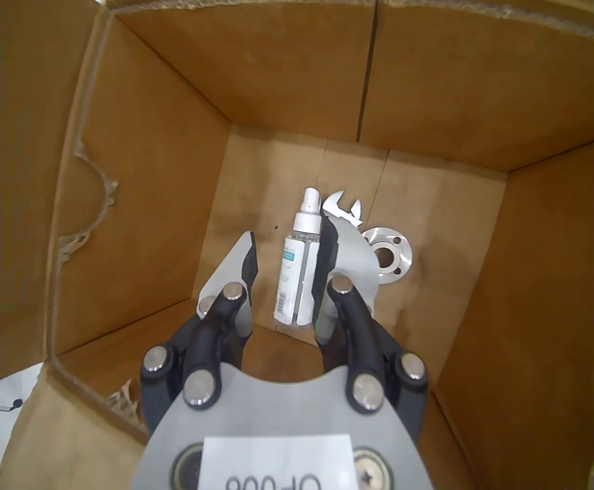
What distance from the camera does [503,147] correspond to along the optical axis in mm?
151

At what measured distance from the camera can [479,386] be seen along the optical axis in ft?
0.508

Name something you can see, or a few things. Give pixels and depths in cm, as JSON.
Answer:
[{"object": "wrench", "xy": [335, 205], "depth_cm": 22.6}, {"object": "open cardboard box", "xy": [139, 139], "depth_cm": 15.9}, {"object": "round metal flange", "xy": [394, 253], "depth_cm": 20.4}, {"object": "spray bottle", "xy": [294, 274], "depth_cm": 20.0}]

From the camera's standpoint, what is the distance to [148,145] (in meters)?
0.168

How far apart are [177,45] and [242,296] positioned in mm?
166

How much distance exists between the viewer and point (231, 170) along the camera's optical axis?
0.258 metres

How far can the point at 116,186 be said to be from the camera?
15.4cm

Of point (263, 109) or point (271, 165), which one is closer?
point (263, 109)

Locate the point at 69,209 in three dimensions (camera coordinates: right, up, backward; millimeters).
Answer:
(-135, 15, -129)

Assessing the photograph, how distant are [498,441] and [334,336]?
0.521 feet

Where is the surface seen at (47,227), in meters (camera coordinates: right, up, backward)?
(-0.141, 0.004, -0.120)

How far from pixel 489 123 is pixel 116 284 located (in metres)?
0.293

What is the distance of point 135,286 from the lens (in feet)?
0.630

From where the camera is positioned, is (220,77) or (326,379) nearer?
(326,379)

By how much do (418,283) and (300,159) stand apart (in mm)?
174

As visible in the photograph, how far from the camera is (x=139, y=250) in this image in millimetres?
186

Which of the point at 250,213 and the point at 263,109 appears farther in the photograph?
the point at 250,213

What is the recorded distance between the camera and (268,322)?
260mm
